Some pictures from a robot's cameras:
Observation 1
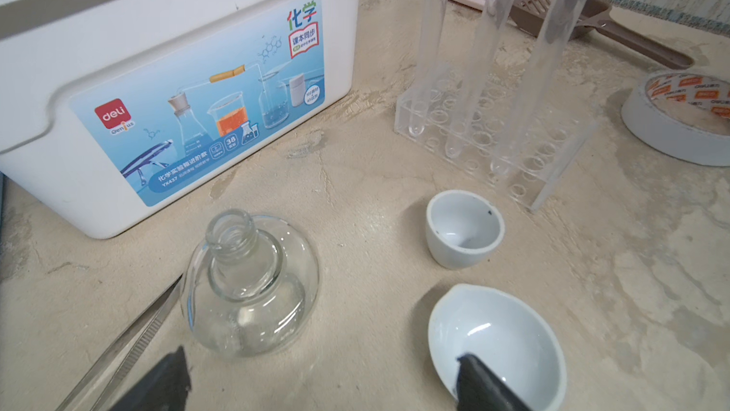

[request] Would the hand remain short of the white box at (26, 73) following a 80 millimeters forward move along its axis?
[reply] Yes
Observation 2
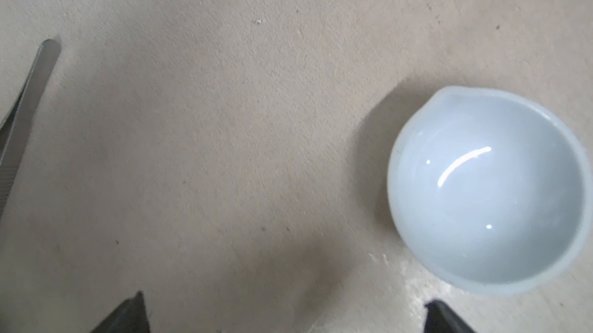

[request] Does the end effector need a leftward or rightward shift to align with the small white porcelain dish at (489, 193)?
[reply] Right
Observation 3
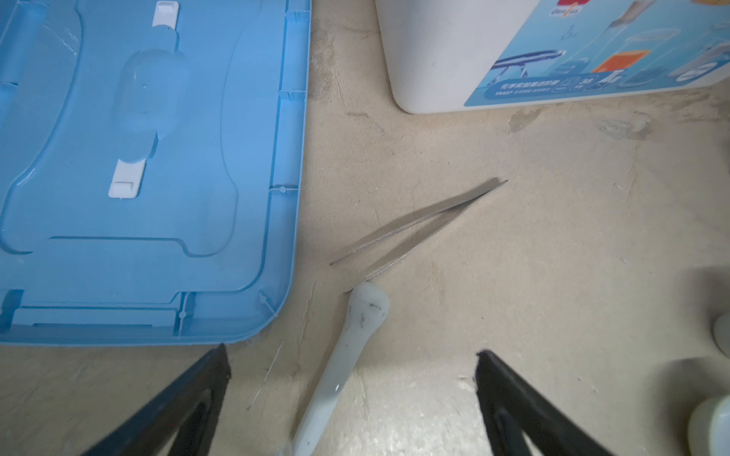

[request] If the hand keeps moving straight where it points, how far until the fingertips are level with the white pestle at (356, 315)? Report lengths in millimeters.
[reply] 48 millimeters
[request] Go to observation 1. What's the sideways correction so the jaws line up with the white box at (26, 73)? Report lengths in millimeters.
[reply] Left by 142 millimeters
